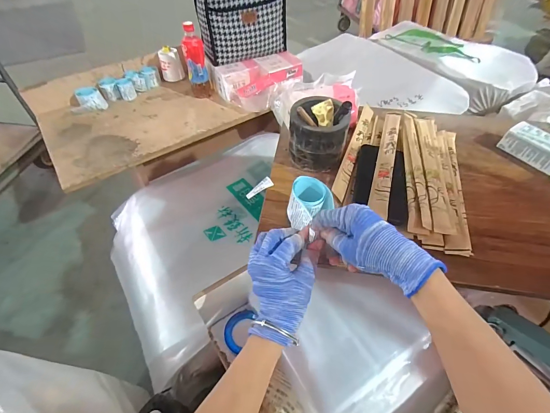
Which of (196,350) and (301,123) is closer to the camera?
(301,123)

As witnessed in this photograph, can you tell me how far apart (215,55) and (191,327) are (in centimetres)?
81.9

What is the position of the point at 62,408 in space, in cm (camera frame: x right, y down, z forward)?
(-32.7, 31.2, 44.7)

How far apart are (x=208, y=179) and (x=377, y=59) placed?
3.547 feet

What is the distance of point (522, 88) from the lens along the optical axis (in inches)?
53.57

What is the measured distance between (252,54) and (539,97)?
48.68 inches

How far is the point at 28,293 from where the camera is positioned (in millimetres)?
1011

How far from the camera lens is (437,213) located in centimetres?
42.0

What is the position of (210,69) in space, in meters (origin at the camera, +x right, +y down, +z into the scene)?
(-0.227, -0.479, 1.017)

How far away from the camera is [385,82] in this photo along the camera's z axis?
1.297 meters

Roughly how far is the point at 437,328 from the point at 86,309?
1137 mm

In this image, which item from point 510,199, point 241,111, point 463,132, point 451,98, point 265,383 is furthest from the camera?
point 451,98

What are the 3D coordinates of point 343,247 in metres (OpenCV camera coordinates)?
(0.075, 0.044, 0.314)

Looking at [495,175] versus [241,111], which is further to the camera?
[241,111]

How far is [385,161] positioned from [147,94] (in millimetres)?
930

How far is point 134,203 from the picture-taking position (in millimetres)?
881

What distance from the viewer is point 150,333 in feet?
2.147

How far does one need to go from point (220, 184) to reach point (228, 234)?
0.181 m

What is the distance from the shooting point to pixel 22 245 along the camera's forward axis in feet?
3.810

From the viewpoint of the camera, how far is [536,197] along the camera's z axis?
1.574ft

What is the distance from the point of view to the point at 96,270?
1084 mm

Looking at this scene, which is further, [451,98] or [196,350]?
[451,98]

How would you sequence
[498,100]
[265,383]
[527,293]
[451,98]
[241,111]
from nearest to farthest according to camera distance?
[265,383] → [527,293] → [241,111] → [451,98] → [498,100]
